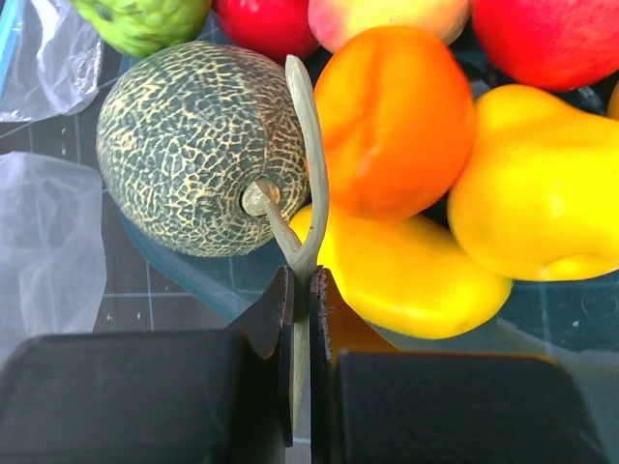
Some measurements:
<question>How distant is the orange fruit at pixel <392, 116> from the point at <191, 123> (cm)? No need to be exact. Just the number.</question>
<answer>9</answer>
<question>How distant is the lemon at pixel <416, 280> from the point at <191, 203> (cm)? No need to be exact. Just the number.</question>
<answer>11</answer>
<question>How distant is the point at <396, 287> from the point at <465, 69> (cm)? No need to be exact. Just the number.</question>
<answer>13</answer>
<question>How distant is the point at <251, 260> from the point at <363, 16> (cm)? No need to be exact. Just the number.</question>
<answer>18</answer>
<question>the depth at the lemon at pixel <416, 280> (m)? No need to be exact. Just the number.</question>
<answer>0.17</answer>
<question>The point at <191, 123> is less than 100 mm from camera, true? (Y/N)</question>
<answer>N</answer>
